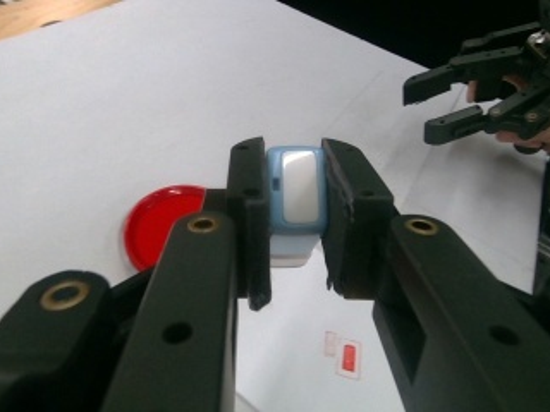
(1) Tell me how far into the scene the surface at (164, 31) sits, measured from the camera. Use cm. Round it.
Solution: About 42 cm
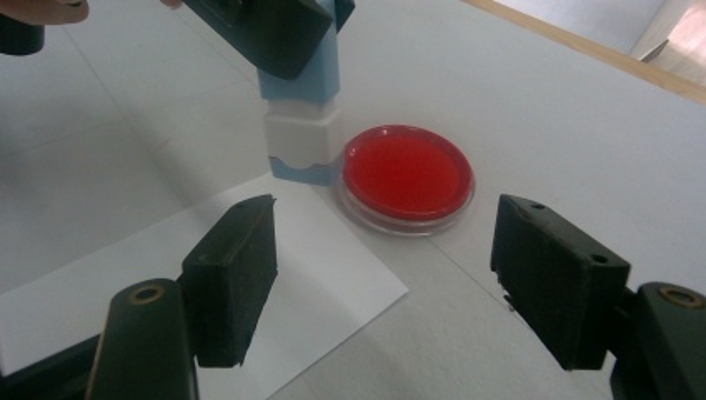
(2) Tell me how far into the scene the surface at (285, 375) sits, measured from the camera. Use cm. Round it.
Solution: About 14 cm
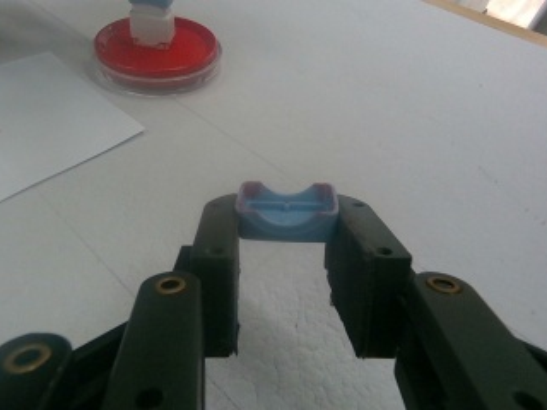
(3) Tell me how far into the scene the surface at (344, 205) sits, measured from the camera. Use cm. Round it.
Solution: About 9 cm
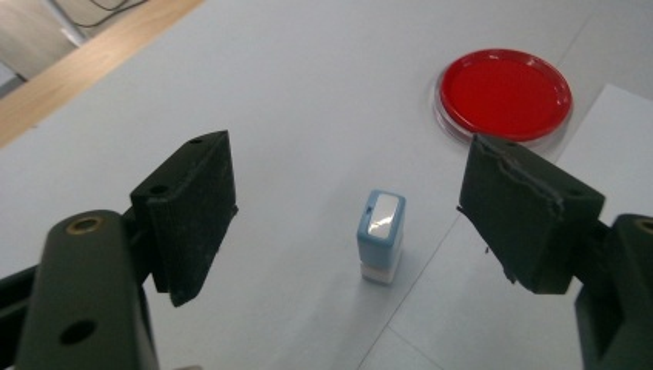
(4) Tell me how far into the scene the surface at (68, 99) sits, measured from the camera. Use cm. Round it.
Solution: About 30 cm
